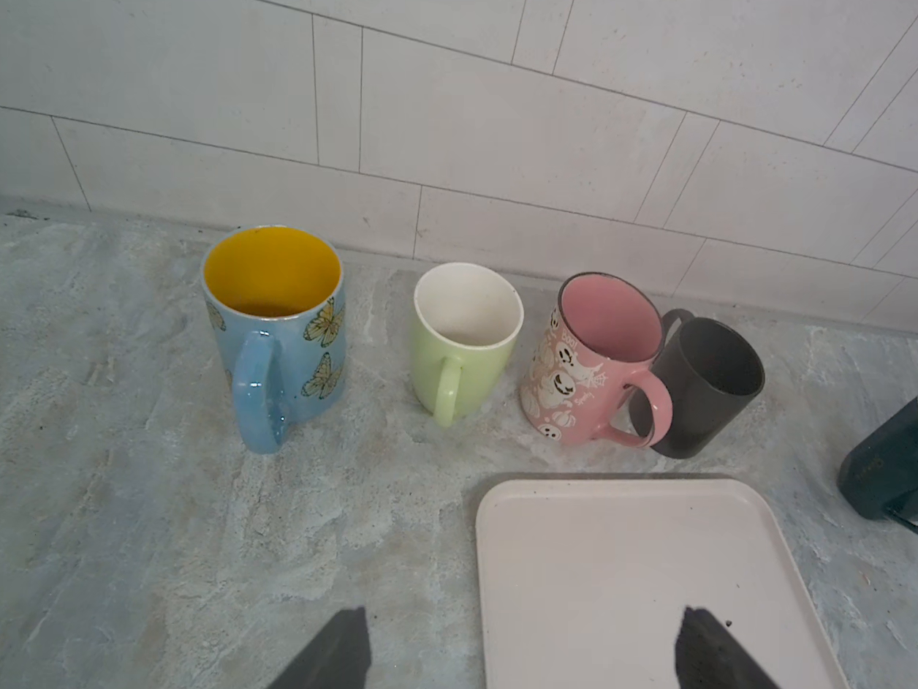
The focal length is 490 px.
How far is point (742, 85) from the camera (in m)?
0.456
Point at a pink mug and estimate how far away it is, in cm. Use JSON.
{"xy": [590, 365], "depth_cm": 35.7}
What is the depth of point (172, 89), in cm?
40.9
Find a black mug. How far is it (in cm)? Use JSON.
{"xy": [704, 387], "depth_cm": 39.0}
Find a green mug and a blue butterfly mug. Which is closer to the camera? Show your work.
Green mug: at (463, 347), depth: about 33.6 cm
Blue butterfly mug: at (272, 332), depth: about 29.9 cm
Depths: 29.9 < 33.6
Answer: blue butterfly mug
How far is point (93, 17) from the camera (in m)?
0.368
